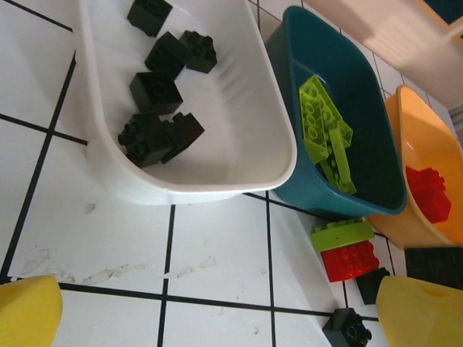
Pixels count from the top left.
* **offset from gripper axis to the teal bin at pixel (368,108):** 20 centimeters right, 3 centimeters down
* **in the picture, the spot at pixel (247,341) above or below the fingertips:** below
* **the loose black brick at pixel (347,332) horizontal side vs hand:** right
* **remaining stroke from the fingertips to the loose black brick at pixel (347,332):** 12 centimeters
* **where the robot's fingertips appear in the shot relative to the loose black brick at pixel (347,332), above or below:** above
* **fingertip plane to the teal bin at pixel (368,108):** 33 centimeters
